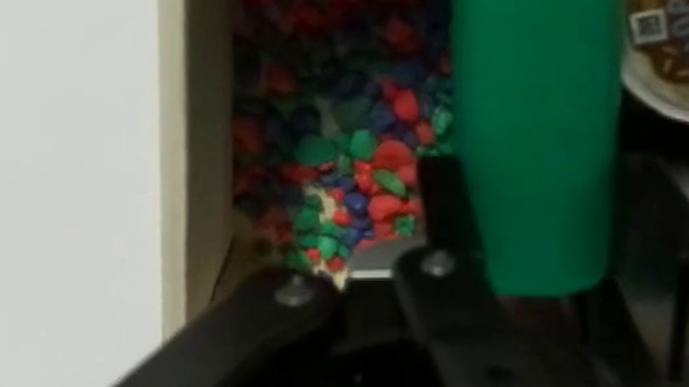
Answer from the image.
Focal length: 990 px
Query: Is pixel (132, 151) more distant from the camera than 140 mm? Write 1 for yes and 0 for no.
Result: 1
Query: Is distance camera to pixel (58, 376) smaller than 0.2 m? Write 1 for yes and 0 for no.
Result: 0
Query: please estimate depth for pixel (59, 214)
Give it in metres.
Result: 0.250 m.
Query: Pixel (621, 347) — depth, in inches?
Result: 6.7 in.
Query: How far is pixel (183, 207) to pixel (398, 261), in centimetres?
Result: 6.6 cm.
